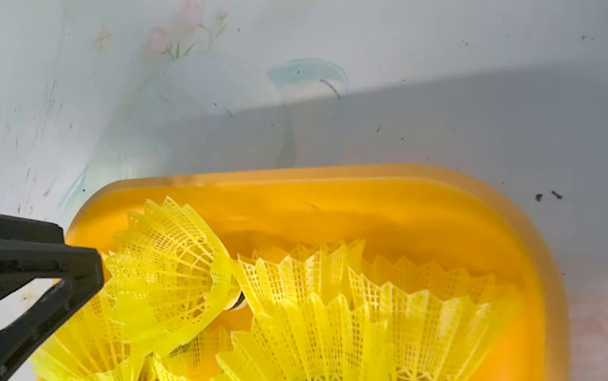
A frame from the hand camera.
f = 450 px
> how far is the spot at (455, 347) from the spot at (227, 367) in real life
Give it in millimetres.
approximately 84 mm
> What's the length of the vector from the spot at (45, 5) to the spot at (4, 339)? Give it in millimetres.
approximately 429 mm
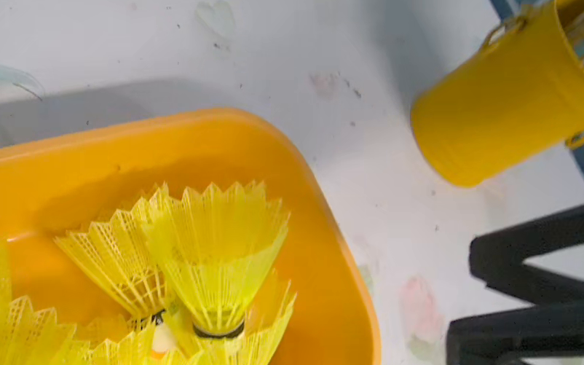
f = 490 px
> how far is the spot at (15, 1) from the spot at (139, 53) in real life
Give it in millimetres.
approximately 86 mm
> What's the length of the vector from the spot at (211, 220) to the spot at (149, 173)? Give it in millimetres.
approximately 42 mm
